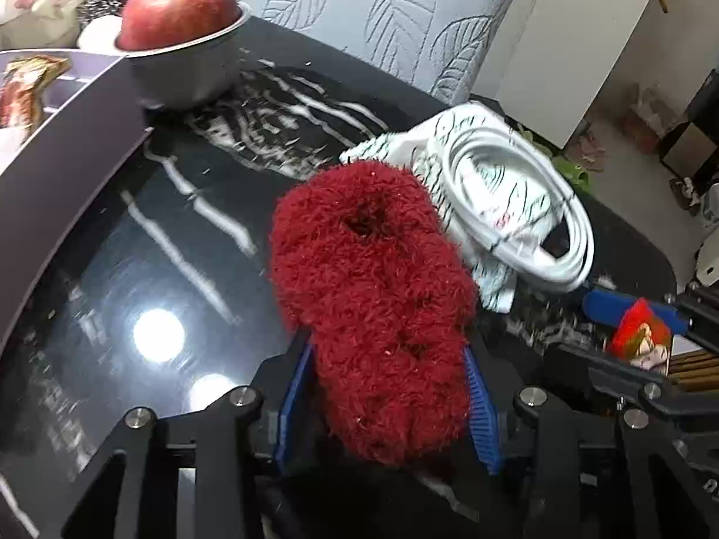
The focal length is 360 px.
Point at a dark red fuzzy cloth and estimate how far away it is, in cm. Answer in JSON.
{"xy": [367, 270], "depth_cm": 10.7}
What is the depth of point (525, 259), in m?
0.118
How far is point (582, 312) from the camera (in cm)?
15.3
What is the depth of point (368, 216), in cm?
11.3
